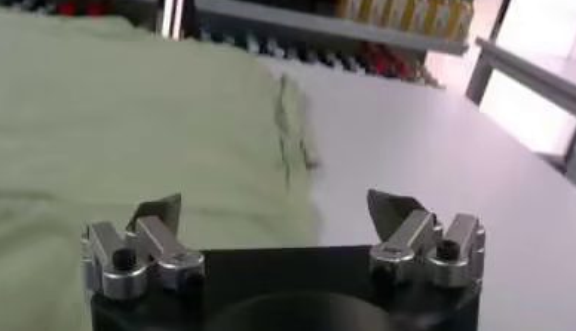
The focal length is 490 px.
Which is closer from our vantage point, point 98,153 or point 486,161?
point 98,153

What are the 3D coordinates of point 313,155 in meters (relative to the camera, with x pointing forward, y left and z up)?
(0.499, -0.026, 0.011)

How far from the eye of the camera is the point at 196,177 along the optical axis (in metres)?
0.424

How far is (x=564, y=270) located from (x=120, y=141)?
41.1 cm

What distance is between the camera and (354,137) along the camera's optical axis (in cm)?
56.0

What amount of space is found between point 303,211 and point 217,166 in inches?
3.51

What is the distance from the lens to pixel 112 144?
438 mm

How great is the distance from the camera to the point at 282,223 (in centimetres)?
40.5

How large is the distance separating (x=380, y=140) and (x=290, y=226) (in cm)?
21.3

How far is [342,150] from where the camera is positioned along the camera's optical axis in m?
0.531

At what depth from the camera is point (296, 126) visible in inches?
21.38

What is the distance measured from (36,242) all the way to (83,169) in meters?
0.099

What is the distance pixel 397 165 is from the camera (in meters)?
0.526

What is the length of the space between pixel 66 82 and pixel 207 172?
0.204 metres

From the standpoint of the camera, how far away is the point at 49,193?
1.191 ft

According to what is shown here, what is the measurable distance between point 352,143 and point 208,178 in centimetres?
19.0

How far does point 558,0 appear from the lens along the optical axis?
205.9 cm

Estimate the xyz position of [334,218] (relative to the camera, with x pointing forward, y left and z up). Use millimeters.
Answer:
(426, -40, -46)

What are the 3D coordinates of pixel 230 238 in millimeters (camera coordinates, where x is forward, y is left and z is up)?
(374, 43, -55)
